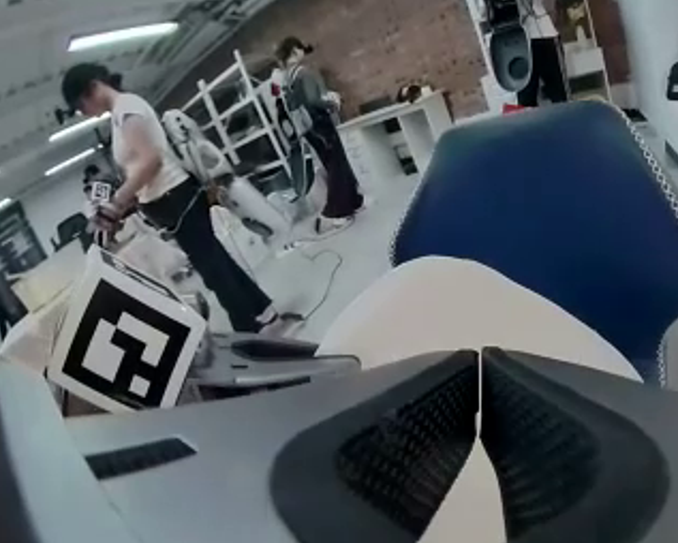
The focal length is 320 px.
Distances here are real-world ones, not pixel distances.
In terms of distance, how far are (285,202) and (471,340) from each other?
11.954 feet

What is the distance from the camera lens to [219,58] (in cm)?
459.5

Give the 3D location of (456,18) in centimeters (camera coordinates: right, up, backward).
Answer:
(97.1, 250.7, -245.8)

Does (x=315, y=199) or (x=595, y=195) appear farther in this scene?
(x=315, y=199)

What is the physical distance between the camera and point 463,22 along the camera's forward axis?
96.43 inches

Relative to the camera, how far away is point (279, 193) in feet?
13.373

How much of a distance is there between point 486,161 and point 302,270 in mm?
2284

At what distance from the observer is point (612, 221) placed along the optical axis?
0.275 metres

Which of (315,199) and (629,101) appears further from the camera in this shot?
(315,199)

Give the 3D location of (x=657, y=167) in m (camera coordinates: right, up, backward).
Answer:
(0.339, 0.099, -0.224)

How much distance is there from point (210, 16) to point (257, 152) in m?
1.926

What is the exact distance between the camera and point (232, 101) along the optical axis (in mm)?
4405

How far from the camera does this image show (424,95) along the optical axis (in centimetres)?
282.0

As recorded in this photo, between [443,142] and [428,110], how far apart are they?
2774 millimetres

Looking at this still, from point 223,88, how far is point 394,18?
264.9cm

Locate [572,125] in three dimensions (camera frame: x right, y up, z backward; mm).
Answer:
(274, 174, -294)

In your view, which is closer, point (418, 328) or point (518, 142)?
point (418, 328)

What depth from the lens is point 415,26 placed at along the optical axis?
2758mm

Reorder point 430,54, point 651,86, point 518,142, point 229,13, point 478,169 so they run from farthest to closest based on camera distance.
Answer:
point 229,13, point 430,54, point 651,86, point 478,169, point 518,142

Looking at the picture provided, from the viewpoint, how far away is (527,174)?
0.350 metres

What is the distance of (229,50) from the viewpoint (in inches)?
172.64

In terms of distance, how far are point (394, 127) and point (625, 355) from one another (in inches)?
142.63

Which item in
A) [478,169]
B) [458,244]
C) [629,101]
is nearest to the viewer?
[478,169]
